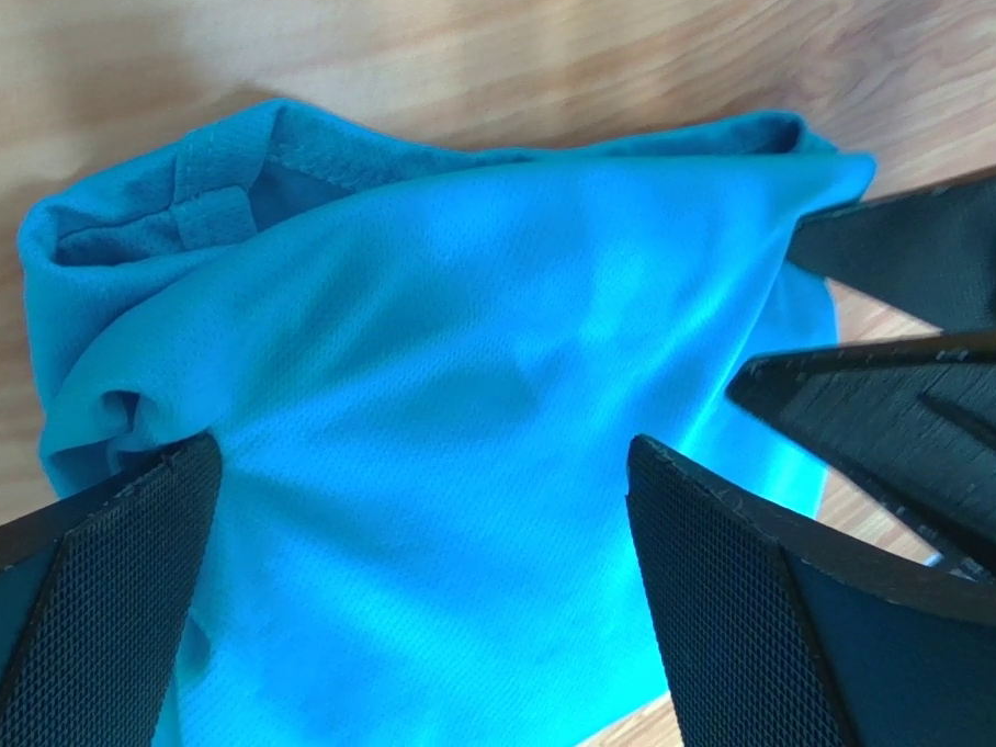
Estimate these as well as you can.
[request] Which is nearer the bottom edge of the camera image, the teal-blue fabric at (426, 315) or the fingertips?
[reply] the fingertips
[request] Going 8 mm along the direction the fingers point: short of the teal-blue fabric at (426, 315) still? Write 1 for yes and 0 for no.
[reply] 1
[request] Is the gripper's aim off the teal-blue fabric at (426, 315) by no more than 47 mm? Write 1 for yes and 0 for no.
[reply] 1
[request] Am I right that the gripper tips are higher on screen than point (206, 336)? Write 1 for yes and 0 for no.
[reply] 0
